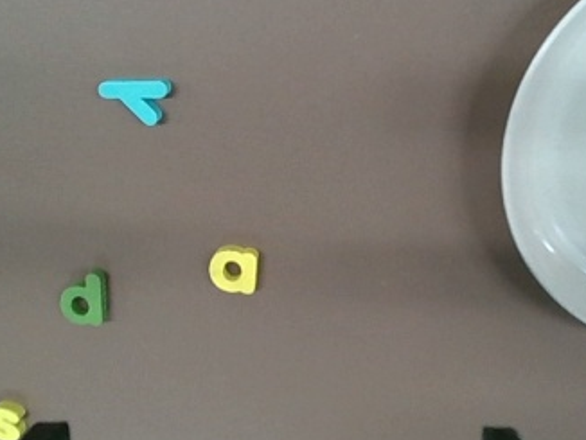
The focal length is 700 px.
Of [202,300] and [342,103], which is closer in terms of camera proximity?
[342,103]

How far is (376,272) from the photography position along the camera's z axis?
36.8 cm

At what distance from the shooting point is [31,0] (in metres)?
0.34

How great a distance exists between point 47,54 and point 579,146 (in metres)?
0.27

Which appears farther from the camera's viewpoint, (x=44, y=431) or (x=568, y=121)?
(x=568, y=121)

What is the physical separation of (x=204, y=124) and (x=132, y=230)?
7.4 centimetres

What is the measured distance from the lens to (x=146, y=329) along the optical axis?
15.87 inches

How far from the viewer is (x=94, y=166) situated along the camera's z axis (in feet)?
1.22

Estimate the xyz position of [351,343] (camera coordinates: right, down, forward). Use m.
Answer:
(0.032, 0.068, 0.386)

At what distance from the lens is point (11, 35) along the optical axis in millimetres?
351

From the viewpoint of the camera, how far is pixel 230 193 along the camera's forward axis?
364 millimetres

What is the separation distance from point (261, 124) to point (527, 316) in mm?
172

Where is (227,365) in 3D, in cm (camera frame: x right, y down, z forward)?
(-3.7, 8.3, 40.4)

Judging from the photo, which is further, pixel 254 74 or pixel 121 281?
pixel 121 281

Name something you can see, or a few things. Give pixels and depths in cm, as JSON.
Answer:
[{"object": "yellow letter", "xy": [232, 270], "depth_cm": 38.1}]

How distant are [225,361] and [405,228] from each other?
0.429ft

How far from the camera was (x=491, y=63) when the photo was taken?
1.050ft

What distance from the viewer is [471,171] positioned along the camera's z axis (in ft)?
1.12
